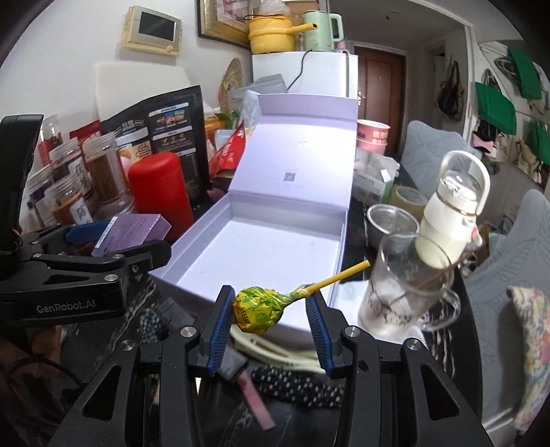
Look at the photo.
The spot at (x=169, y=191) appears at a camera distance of 32.4 cm.
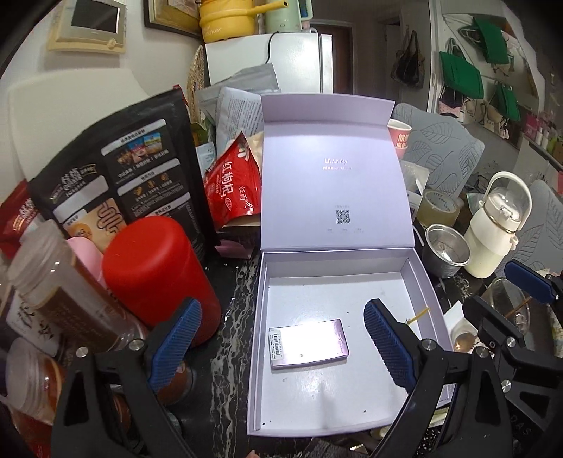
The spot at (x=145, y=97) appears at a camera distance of 34.2 cm.
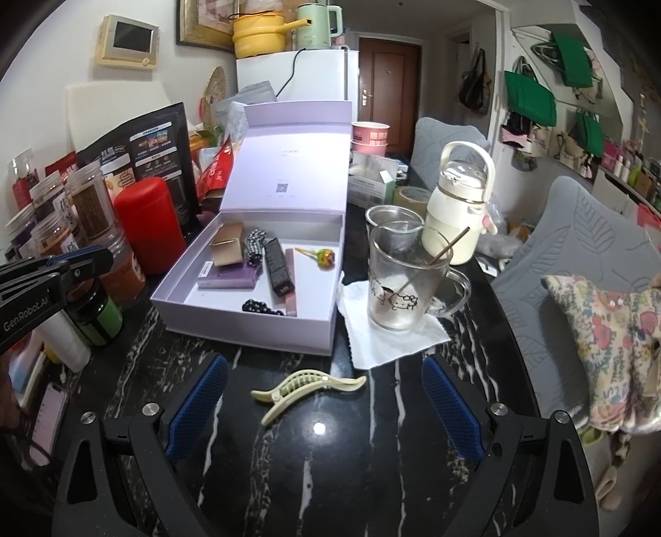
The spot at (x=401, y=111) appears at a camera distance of 303.3 cm.
